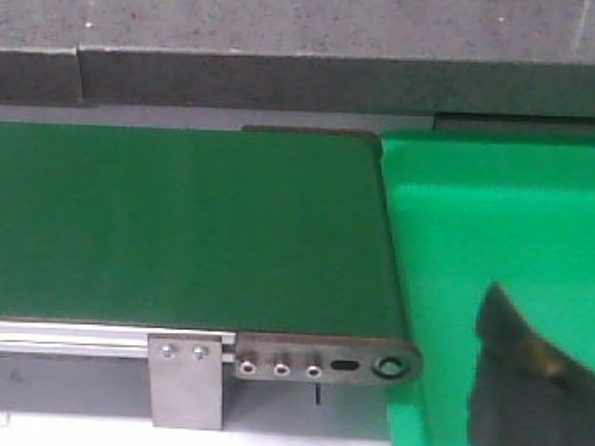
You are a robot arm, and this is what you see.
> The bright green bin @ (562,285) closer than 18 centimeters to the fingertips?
no
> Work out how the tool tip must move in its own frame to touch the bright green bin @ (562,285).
right 21.5 centimeters, down 16.7 centimeters and forward 33.7 centimeters
